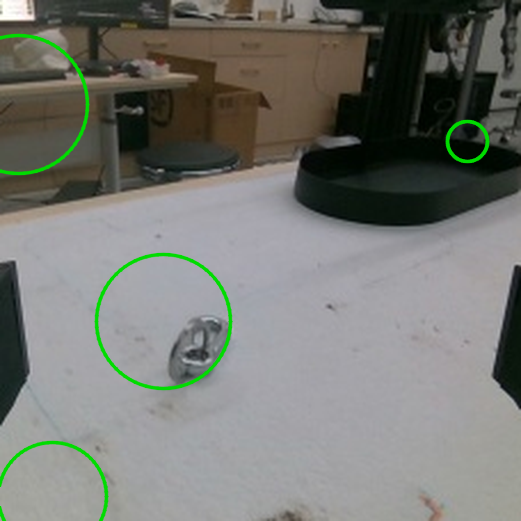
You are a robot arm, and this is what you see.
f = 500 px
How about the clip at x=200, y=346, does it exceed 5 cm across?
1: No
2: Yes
1
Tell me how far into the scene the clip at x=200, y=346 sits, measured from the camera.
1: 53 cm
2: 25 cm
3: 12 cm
2
